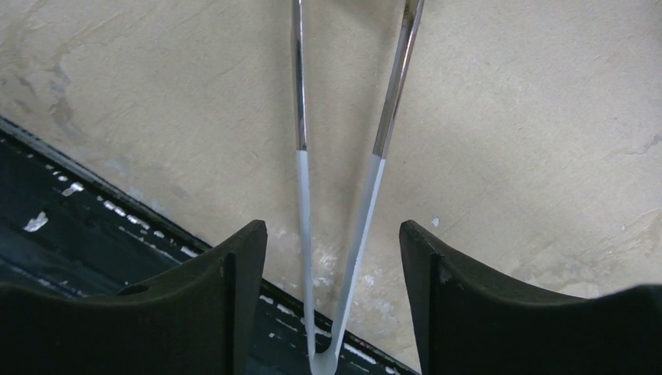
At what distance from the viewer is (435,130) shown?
8.28 inches

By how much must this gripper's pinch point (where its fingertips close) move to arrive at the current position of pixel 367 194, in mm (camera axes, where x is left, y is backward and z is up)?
(-21, -65, 14)

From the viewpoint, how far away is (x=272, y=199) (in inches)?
8.21

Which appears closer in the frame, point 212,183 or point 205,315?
point 205,315

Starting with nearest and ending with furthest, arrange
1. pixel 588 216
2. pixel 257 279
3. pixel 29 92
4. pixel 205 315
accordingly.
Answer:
1. pixel 205 315
2. pixel 257 279
3. pixel 29 92
4. pixel 588 216

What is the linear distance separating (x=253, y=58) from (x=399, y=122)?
0.305ft

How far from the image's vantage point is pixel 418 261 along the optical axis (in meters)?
0.119

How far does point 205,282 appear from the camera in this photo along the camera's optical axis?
3.20 inches

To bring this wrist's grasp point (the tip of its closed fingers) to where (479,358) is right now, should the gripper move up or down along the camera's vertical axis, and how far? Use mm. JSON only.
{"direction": "down", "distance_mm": 19}

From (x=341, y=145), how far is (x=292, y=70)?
0.052 metres

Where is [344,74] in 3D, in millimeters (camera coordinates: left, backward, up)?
(-4, -197, 68)

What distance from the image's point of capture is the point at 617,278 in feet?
0.824

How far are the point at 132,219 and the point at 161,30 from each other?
109 mm

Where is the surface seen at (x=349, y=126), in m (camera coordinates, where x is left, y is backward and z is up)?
(-0.007, -0.204, 0.040)

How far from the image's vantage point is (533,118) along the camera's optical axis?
216 millimetres

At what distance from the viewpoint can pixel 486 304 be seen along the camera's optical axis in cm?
6.5

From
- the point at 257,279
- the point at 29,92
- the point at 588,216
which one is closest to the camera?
the point at 257,279

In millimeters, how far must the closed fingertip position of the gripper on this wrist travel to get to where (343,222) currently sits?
68

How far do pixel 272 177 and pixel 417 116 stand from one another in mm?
96

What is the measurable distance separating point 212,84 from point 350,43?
82 millimetres

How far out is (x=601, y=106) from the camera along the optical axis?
219 mm

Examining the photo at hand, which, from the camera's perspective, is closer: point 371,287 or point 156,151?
point 156,151

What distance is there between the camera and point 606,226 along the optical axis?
0.240m

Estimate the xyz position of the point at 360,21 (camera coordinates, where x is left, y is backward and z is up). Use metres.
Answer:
(-0.013, -0.191, 0.097)

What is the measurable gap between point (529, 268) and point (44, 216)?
12.34 inches

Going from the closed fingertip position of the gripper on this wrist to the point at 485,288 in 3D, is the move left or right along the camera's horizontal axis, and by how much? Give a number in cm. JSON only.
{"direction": "right", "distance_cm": 3.5}
